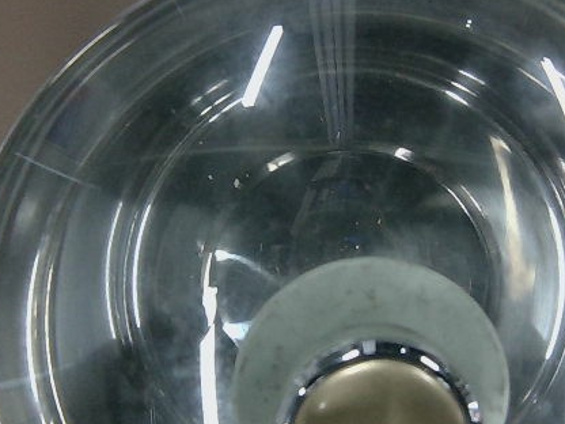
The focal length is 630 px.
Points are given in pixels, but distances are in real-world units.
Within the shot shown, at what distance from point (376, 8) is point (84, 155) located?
10.0 centimetres

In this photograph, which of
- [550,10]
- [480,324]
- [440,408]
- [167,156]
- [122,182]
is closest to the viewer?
[440,408]

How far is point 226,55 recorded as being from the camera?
0.20 metres

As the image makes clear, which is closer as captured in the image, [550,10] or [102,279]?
[550,10]

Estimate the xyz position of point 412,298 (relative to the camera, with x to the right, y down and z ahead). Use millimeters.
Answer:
(31, 21, 151)

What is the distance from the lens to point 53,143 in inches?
7.55

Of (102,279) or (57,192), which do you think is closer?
(57,192)

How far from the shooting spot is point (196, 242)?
275 mm

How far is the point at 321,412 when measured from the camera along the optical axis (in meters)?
0.13

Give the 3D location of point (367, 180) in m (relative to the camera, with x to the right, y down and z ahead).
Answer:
(0.037, -0.014, 0.275)

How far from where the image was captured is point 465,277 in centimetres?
27.5

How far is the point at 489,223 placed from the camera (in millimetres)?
264

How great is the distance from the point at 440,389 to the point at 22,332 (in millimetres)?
137

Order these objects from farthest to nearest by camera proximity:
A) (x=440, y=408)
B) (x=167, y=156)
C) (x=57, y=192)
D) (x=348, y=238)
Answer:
1. (x=348, y=238)
2. (x=167, y=156)
3. (x=57, y=192)
4. (x=440, y=408)

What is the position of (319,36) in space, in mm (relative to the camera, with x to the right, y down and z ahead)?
(12, -57, 206)

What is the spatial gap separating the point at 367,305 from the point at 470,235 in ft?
0.45

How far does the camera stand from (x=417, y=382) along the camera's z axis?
5.08 inches

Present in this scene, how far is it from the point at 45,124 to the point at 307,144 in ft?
0.36

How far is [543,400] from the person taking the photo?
0.26 meters

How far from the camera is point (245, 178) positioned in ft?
0.89

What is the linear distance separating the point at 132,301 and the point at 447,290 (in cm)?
14.7
